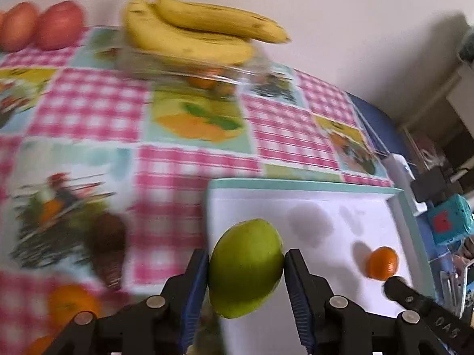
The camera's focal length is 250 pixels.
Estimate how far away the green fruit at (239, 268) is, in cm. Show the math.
True span ≈ 3.3 cm
Opposite edges: (209, 268), (283, 268)
Apparent span = 283 − 209 = 74 px
Depth = focal length × true span / apparent span = 250 × 3.3 / 74 = 11.1 cm
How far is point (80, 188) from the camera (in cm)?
17.3
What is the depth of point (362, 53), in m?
0.406
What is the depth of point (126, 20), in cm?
19.0
